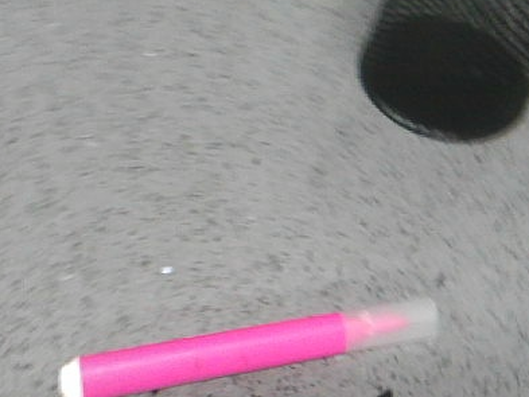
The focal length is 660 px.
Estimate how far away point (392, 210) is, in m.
0.276
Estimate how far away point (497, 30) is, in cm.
25.0
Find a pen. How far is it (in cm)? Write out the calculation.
Location: (226, 355)
Endpoints: (58, 384), (438, 315)
Size in pixels = √((438 - 58)² + (384 - 315)²) = 386 px
Real size ≈ 13.6 cm
Depth = focal length × real size / size in pixels = 660 × 13.6 / 386 = 23.3 cm
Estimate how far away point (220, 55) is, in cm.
31.2
